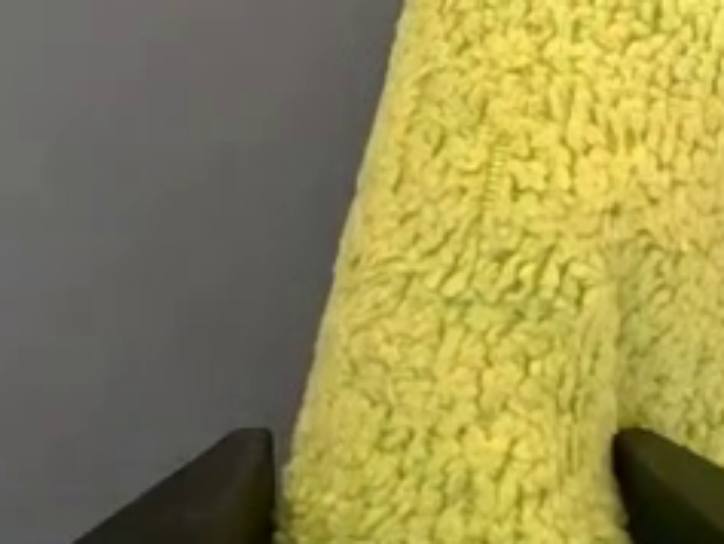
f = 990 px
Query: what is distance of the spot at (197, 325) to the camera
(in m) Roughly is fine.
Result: 0.14 m
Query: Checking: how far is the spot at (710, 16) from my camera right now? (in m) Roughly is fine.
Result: 0.12 m
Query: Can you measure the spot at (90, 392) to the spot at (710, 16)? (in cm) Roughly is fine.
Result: 9 cm
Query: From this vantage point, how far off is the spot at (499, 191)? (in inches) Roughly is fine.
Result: 5 in
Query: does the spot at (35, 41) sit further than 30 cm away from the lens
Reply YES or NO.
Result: NO
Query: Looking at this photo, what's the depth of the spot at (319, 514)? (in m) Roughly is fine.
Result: 0.10 m
